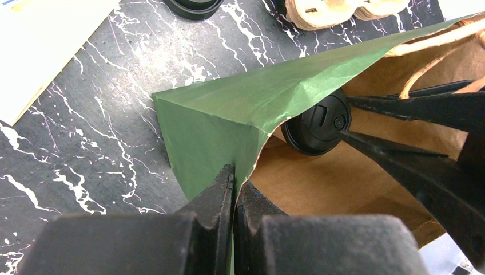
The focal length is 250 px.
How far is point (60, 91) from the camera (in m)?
0.29
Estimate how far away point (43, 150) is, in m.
0.29
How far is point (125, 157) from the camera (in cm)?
33.0
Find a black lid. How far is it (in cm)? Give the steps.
Location: (310, 131)
Edge pixels: (292, 145), (350, 109)
Span in the image = sqrt((350 - 292)^2 + (145 - 109)^2) = 68 px
Actual span: about 7.2 cm
Distance from the camera = focal length * actual span / span in the image = 250 * 7.2 / 68 = 26.5 cm
